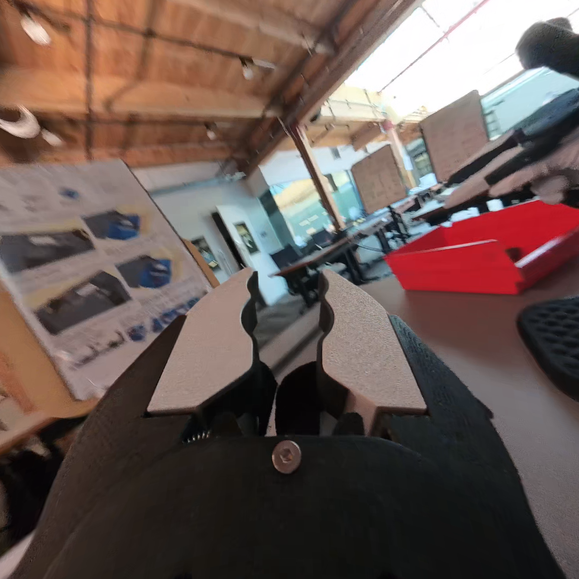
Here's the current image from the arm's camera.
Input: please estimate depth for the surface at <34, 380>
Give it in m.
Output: 0.359m
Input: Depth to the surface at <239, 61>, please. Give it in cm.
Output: 329.6cm
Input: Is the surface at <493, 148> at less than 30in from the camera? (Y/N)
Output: Y
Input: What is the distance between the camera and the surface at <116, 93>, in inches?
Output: 105.7in
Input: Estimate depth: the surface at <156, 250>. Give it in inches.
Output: 20.2in
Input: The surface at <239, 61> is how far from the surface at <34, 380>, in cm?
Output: 438.0cm
